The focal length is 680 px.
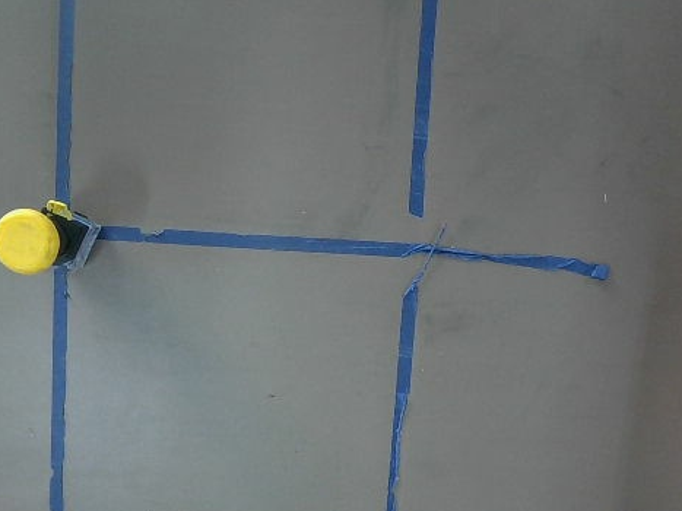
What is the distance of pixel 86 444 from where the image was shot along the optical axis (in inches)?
18.86

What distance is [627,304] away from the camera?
1.530 feet

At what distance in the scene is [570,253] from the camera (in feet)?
1.526

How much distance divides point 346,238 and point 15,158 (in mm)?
233

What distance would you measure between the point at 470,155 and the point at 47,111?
0.289m

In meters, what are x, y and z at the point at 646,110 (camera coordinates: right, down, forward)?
(0.204, -0.097, 0.458)

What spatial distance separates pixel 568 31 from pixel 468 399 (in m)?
0.257

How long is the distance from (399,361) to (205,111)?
217mm

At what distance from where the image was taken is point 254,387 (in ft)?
1.557

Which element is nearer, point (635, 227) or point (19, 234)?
point (19, 234)

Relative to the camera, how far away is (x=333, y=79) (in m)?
0.461

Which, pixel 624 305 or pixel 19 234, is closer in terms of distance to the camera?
pixel 19 234

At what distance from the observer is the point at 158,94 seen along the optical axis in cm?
46.4

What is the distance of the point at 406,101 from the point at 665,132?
0.175m

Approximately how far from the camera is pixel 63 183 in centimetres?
46.9

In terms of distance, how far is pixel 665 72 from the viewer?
1.498ft

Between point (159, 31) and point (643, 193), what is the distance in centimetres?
34.3

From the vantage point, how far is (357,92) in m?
0.461

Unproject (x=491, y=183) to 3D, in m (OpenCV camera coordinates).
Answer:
(0.102, -0.049, 0.463)

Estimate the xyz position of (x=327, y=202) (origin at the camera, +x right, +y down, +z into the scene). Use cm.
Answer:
(-0.9, -3.6, 46.6)
